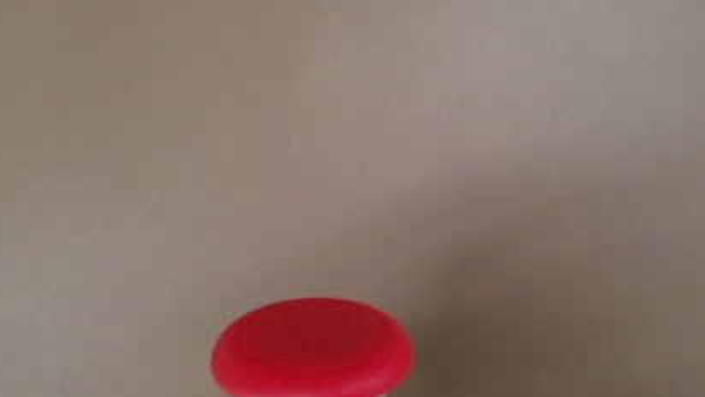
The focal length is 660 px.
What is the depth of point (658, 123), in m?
0.342
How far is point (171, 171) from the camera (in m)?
0.397
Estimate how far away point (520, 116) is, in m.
0.354
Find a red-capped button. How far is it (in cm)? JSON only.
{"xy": [307, 360], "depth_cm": 12.5}
